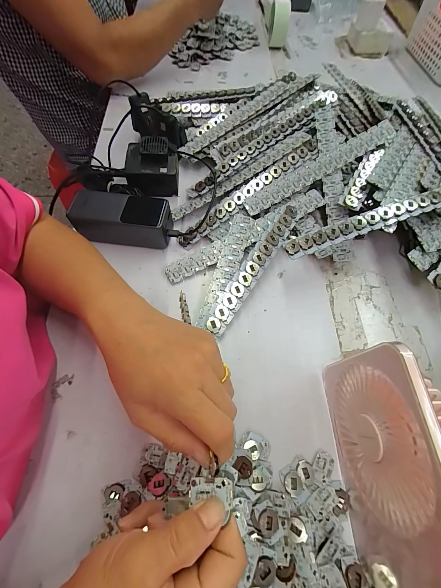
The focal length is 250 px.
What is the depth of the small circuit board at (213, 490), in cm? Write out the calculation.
Endpoints: (188, 494), (233, 494)
Actual size ≈ 3.0 cm
Apparent size = 233 - 188 = 45 px
Depth = focal length × actual size / apparent size = 250 × 3.0 / 45 = 16.7 cm
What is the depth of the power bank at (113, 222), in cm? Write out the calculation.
Endpoints: (66, 213), (173, 225)
Actual size ≈ 15.2 cm
Apparent size = √((173 - 66)² + (225 - 213)²) = 108 px
Depth = focal length × actual size / apparent size = 250 × 15.2 / 108 = 35.2 cm
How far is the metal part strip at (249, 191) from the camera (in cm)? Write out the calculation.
Endpoints: (178, 240), (316, 141)
Actual size ≈ 25.4 cm
Apparent size = √((316 - 178)² + (240 - 141)²) = 170 px
Depth = focal length × actual size / apparent size = 250 × 25.4 / 170 = 37.4 cm
